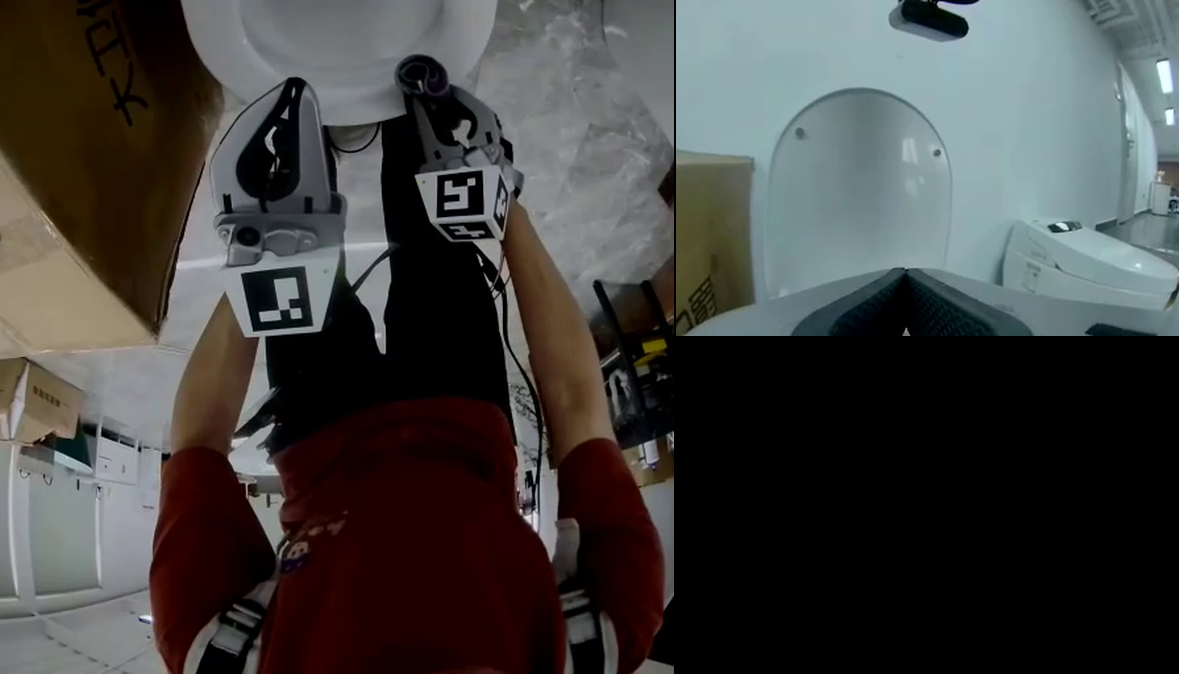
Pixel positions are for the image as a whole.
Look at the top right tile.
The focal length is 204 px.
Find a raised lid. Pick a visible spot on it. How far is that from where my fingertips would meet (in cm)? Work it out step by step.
Where the fingertips would meet: pixel (913, 263), depth ≈ 11.0 cm
Raised lid: pixel (858, 185), depth ≈ 36.7 cm
Ahead = object depth - fingertip depth = 36.7 - 11.0 = 25.7 cm
Right of the fingertips ≈ -8.1 cm
Down from the fingertips ≈ -2.3 cm
Total distance = √(ahead² + right² + down²) = √(25.7² + (-8.1)² + (-2.3)²) = 27.0 cm
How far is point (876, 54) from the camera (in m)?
0.614
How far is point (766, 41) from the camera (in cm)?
48.2
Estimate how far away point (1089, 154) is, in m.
1.227
